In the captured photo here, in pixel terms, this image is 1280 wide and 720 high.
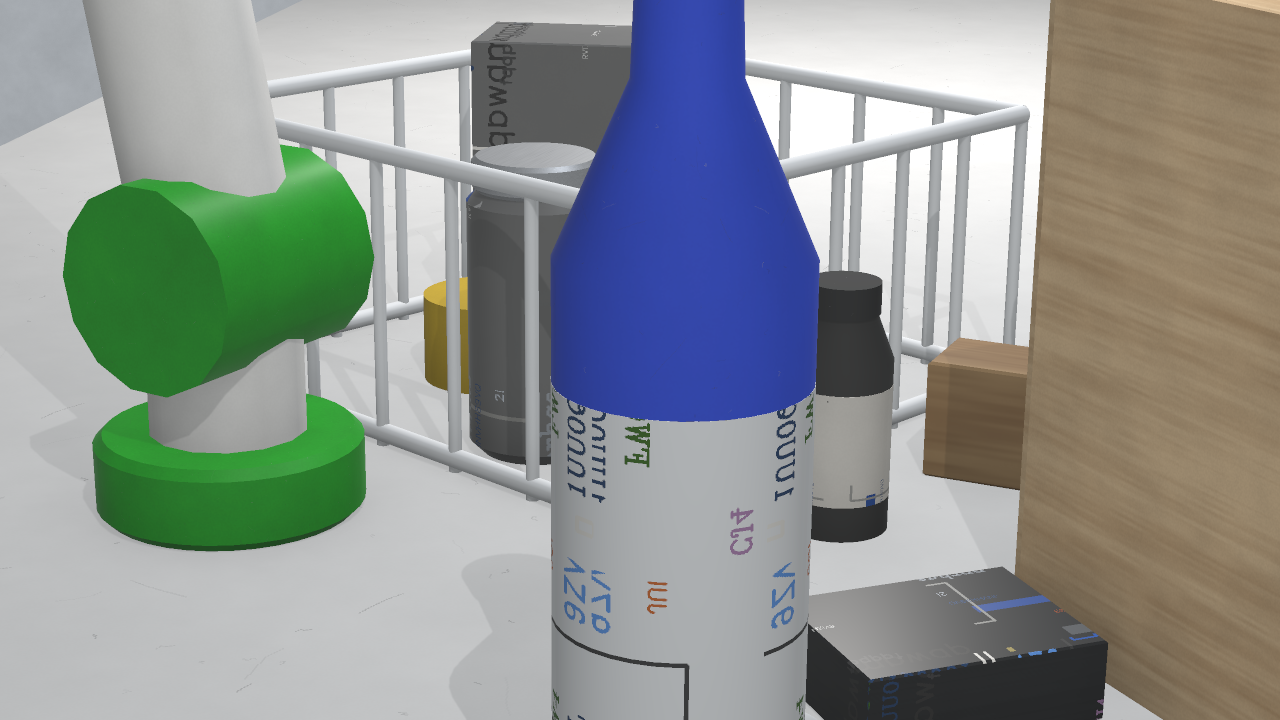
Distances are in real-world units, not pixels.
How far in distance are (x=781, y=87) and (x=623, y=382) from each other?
23.72 inches

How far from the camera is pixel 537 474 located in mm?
974

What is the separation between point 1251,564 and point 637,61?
27.0 cm

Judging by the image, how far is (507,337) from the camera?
0.999m

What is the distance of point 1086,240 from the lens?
31.05 inches

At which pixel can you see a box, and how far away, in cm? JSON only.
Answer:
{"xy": [951, 653], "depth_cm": 76.3}

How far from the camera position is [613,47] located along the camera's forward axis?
3.673ft

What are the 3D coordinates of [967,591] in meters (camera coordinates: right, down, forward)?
(0.117, 0.083, 0.813)

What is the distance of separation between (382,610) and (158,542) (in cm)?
11.3

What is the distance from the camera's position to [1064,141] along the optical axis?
79.3cm

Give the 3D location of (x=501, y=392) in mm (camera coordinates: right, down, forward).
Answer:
(-61, 14, 1008)

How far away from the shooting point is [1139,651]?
2.593 ft

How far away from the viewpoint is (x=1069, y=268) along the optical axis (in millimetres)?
800

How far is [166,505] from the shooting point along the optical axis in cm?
91.3

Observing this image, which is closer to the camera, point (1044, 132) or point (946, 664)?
point (946, 664)

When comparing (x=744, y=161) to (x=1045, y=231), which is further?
(x=1045, y=231)

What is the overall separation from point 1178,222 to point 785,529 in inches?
7.57

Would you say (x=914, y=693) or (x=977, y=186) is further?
(x=977, y=186)
